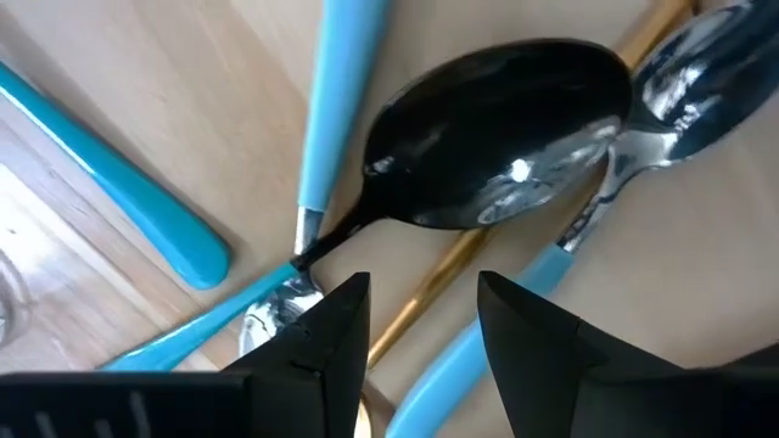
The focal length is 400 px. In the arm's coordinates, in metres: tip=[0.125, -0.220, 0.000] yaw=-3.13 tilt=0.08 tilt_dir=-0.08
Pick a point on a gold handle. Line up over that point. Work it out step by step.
Gold handle: pixel (444, 274)
Where the gripper would land: (428, 267)
Error right in the picture ≈ 0.005 m
Error up in the picture ≈ -0.001 m
Picture right, in the arm's axes = (cos(yaw), sin(yaw)) = (cos(-3.13), sin(-3.13)) = (-1.000, -0.012)
Picture up, in the arm's axes = (-sin(yaw), cos(yaw)) = (0.012, -1.000)
Move = error right × picture right + error up × picture up = 0.005 × (-1.000, -0.012) + (-0.001) × (0.012, -1.000) = (-0.005, 0.001) m
Target = tip + move = (0.125, -0.220) + (-0.005, 0.001) = (0.120, -0.219) m
Length of the move = √((-0.005)² + 0.001²) = 0.005 m
Lined up before moving (within 0.02 m)? 0.005 < 0.02, so yes
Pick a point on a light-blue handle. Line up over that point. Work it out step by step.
Light-blue handle: pixel (545, 270)
Where the gripper would land: (428, 267)
Error right in the picture ≈ 0.035 m
Error up in the picture ≈ 0.003 m
Picture right, in the arm's axes = (cos(yaw), sin(yaw)) = (cos(-3.13), sin(-3.13)) = (-1.000, -0.012)
Picture up, in the arm's axes = (-sin(yaw), cos(yaw)) = (0.012, -1.000)
Move = error right × picture right + error up × picture up = 0.035 × (-1.000, -0.012) + 0.003 × (0.012, -1.000) = (-0.035, -0.003) m
Target = tip + move = (0.125, -0.220) + (-0.035, -0.003) = (0.090, -0.223) m
Length of the move = √((-0.035)² + (-0.003)²) = 0.035 m
Lined up before moving (within 0.02 m)? 0.035 ≥ 0.02, so no
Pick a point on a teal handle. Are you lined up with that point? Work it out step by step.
Teal handle: pixel (229, 303)
Where the gripper would land: (428, 267)
Error right in the picture ≈ -0.064 m
Error up in the picture ≈ -0.013 m
Picture right, in the arm's axes = (cos(yaw), sin(yaw)) = (cos(-3.13), sin(-3.13)) = (-1.000, -0.012)
Picture up, in the arm's axes = (-sin(yaw), cos(yaw)) = (0.012, -1.000)
Move = error right × picture right + error up × picture up = -0.064 × (-1.000, -0.012) + (-0.013) × (0.012, -1.000) = (0.064, 0.014) m
Target = tip + move = (0.125, -0.220) + (0.064, 0.014) = (0.189, -0.206) m
Length of the move = √(0.064² + 0.014²) = 0.066 m
Lined up (within 0.02 m)? 0.066 ≥ 0.02, so no
